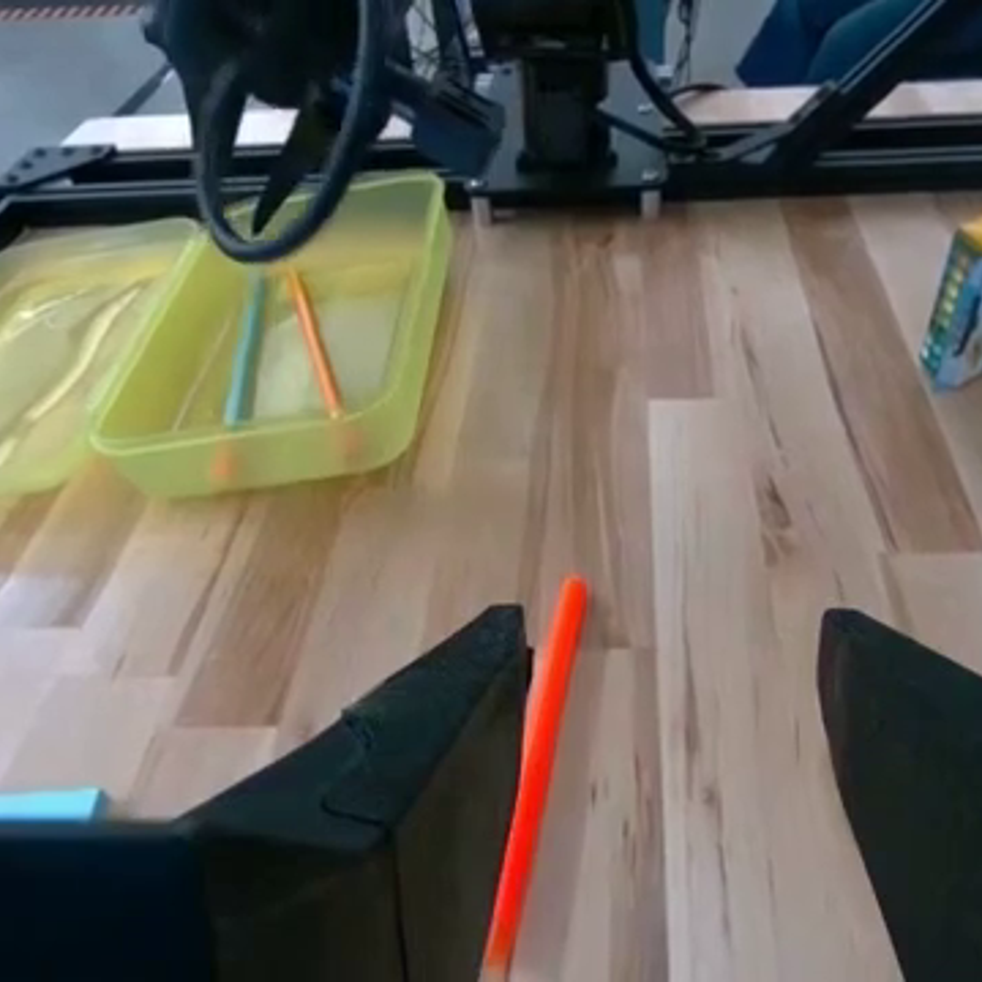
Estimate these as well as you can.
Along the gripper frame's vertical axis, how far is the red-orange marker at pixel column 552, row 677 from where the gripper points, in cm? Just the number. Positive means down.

+11.0

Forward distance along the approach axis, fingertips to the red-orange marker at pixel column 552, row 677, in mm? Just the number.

174

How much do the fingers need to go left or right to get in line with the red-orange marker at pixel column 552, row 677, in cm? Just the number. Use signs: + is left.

+3.1

